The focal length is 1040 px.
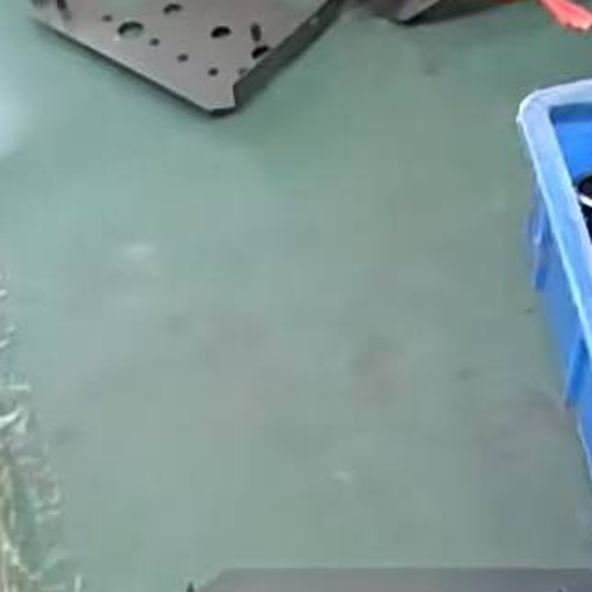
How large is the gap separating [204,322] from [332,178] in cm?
9.9

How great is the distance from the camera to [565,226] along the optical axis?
1.172ft

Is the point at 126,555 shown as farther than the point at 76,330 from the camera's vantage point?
No

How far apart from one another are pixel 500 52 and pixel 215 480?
0.886 ft

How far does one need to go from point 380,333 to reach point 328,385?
0.109 feet

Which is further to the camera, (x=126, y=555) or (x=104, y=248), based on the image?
(x=104, y=248)

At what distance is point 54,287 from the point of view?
462 mm

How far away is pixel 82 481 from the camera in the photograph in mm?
409

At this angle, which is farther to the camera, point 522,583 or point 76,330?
point 76,330

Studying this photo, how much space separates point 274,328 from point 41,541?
12.5cm

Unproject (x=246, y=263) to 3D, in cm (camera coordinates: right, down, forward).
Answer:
(-2.2, -1.4, 46.4)

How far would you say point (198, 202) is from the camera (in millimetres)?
484

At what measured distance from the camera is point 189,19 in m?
0.550

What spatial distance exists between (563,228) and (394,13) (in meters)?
0.230

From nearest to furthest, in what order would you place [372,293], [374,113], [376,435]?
[376,435]
[372,293]
[374,113]

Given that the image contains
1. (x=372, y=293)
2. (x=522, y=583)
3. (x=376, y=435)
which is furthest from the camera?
(x=372, y=293)

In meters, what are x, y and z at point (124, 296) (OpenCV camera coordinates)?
(-0.074, 0.000, 0.456)

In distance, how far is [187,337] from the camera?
443 millimetres

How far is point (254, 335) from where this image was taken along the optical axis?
442 millimetres

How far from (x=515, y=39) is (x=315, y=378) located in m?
0.223

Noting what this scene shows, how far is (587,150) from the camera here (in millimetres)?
407

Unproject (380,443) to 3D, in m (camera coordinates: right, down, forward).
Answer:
(0.033, 0.057, 0.409)

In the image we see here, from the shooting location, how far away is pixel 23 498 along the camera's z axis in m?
0.406
